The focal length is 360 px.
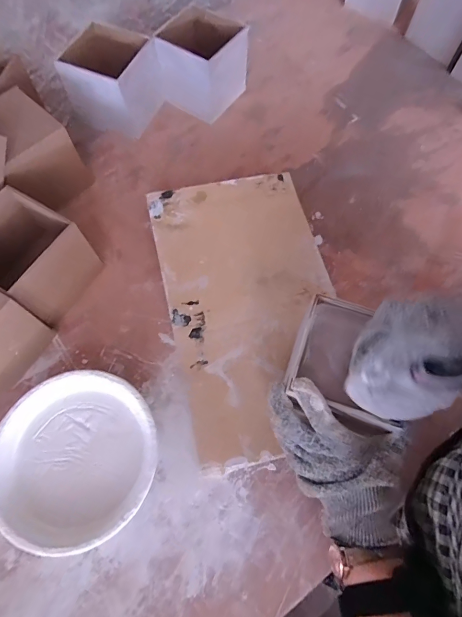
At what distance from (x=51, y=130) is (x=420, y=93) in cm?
64.2

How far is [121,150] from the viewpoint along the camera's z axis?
1.999 ft

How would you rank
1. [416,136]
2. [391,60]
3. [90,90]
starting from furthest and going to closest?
[391,60] → [416,136] → [90,90]

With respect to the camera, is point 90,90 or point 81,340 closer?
point 81,340

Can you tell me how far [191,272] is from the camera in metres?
0.51

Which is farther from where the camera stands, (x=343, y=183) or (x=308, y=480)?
(x=343, y=183)

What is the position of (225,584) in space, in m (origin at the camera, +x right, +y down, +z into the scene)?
(-0.006, 0.286, 0.374)

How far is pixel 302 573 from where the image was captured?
376 mm

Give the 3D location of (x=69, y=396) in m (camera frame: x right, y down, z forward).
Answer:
(-0.185, 0.101, 0.413)

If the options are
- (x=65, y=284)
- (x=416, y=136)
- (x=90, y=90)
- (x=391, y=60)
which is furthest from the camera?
(x=391, y=60)

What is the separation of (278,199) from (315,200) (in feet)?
0.20

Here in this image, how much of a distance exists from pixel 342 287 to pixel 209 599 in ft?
1.32

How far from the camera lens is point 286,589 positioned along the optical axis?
0.37 metres

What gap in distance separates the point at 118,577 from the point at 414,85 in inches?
35.12

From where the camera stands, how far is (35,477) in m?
0.38

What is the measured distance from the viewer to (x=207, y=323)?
488mm

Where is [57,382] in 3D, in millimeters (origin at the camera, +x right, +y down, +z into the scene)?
(-196, 83, 407)

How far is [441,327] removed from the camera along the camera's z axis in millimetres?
264

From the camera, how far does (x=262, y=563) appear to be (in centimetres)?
37.9

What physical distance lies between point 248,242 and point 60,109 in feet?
1.48

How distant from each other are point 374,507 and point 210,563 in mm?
184

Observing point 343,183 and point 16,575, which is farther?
point 343,183

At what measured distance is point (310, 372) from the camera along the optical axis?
1.173 ft
